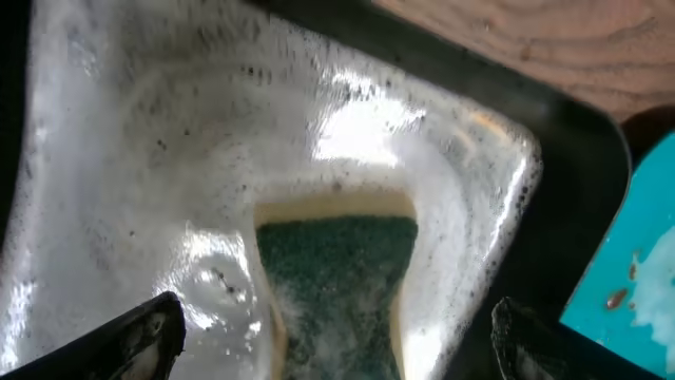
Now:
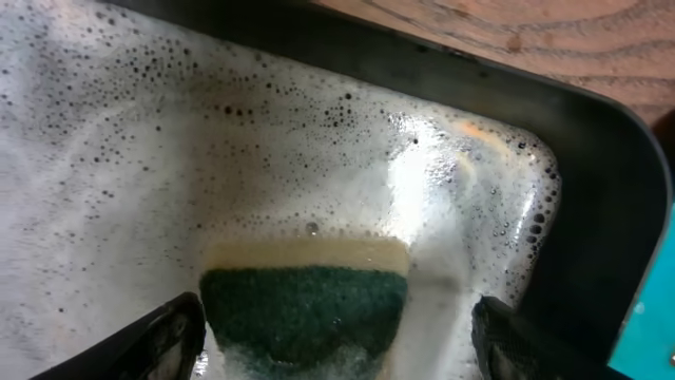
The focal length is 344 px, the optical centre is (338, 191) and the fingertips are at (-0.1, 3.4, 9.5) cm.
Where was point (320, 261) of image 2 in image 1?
[350, 211]
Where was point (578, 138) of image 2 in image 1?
[561, 136]
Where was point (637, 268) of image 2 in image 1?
[597, 237]
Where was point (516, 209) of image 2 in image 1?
[508, 181]
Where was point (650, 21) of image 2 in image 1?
[625, 47]
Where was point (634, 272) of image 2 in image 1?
[595, 239]
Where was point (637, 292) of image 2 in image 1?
[595, 254]
